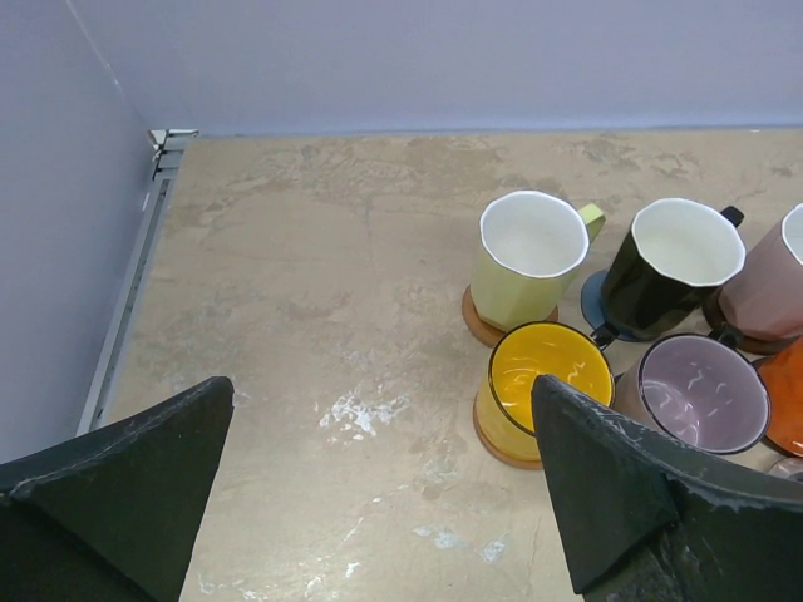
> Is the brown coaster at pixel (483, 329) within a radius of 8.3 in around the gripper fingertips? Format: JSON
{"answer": false}
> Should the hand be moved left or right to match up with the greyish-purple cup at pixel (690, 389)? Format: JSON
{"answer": "right"}
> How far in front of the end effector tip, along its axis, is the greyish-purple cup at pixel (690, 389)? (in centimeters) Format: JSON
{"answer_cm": 12.7}
